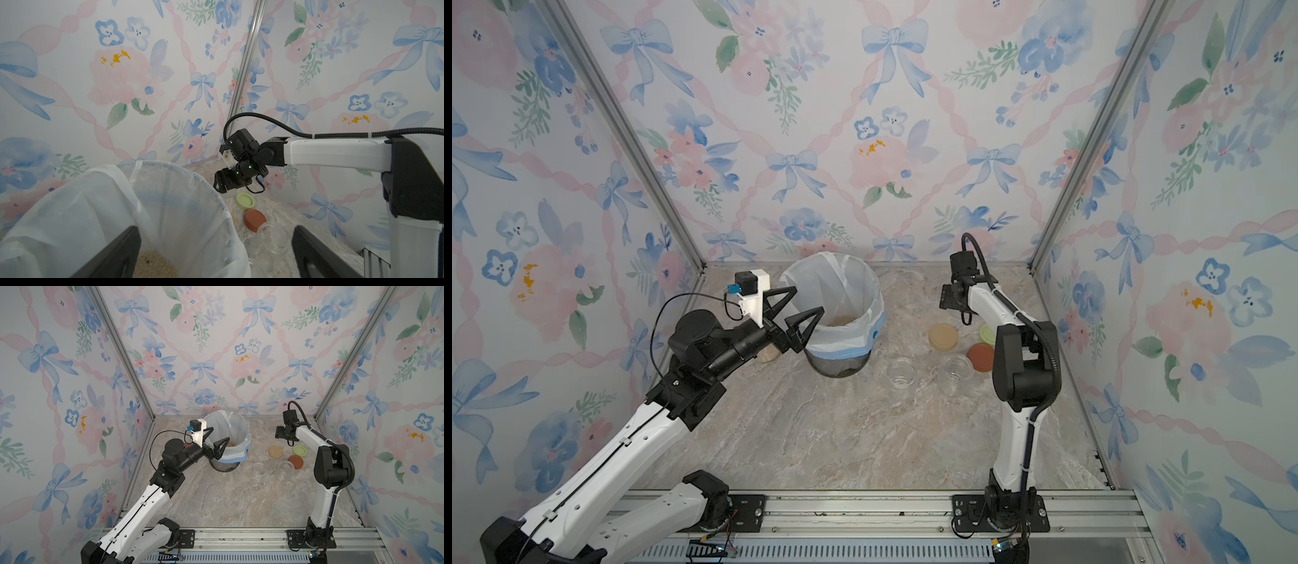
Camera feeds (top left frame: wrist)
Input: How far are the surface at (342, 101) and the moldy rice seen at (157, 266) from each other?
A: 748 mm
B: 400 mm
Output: A
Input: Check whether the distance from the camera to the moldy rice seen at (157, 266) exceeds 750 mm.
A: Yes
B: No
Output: B
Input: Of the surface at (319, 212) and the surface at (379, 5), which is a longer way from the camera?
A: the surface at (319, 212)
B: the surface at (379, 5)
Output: A
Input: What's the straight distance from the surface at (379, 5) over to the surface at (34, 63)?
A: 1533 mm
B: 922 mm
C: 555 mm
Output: B
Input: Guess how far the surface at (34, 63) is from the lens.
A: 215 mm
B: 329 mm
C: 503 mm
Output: B
